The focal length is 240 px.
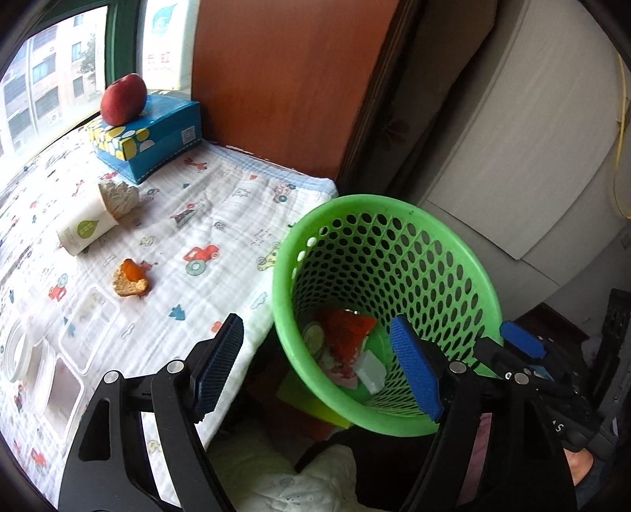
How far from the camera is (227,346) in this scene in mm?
91

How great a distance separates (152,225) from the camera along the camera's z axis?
0.839ft

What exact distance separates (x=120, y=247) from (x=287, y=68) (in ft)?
1.049

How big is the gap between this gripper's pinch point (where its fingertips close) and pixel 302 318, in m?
0.283

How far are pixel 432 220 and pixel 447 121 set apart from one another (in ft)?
1.430

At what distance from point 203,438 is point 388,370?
32.8 cm

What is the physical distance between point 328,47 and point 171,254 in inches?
12.44

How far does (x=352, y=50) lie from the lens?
21.6 centimetres

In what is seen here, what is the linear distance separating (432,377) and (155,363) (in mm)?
220

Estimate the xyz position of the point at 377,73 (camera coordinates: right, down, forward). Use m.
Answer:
(0.074, -0.226, 0.234)

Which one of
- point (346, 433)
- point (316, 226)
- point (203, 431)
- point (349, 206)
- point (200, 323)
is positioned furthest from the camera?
point (346, 433)

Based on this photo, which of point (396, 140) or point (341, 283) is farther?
point (396, 140)

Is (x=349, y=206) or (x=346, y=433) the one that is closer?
(x=349, y=206)

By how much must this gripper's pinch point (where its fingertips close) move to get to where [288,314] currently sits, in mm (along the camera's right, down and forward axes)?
(-21, 10, 47)

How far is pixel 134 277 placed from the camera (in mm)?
198

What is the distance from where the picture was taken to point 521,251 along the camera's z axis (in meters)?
0.521

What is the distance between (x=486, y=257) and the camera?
23.54 inches

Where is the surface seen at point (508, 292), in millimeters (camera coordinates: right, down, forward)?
(660, 131, 646)

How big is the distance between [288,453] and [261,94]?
0.621 metres

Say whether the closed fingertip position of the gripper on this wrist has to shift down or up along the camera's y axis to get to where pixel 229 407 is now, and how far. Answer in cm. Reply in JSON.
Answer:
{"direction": "down", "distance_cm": 9.6}

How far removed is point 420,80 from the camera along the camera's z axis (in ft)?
1.399

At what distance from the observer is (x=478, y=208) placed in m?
0.512

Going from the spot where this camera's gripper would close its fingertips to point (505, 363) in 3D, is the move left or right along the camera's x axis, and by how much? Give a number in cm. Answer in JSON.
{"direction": "right", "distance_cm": 12.7}

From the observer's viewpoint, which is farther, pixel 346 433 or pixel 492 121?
pixel 346 433

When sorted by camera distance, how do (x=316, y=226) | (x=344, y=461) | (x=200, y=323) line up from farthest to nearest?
(x=344, y=461) → (x=316, y=226) → (x=200, y=323)

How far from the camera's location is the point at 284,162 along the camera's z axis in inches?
14.80

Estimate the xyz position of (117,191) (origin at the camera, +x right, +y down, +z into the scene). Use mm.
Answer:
(-255, -81, 224)
